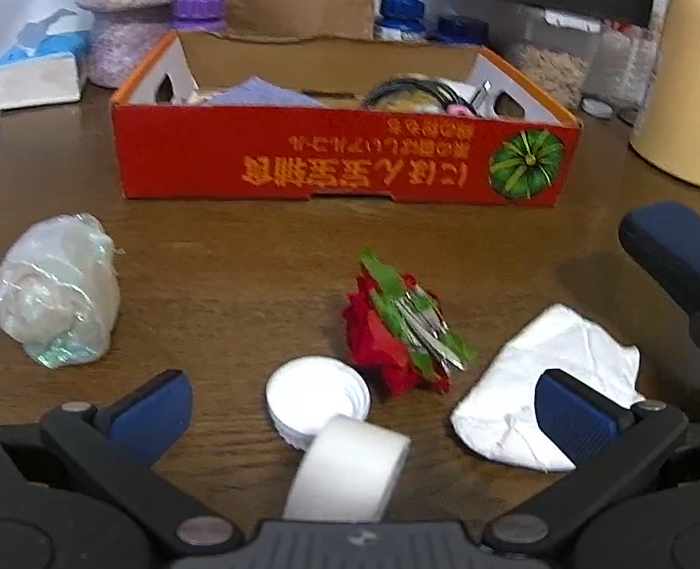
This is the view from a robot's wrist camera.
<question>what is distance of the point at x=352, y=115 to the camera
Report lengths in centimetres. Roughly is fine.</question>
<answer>33 centimetres</answer>
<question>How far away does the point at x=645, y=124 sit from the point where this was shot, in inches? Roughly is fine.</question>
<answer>19 inches</answer>
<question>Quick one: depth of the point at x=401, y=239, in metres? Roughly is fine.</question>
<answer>0.34 metres</answer>
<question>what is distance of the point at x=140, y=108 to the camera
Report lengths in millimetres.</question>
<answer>305 millimetres</answer>
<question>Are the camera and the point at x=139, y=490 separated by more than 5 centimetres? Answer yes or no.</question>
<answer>Yes</answer>
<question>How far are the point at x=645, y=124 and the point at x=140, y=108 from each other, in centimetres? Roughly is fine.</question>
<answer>49 centimetres</answer>
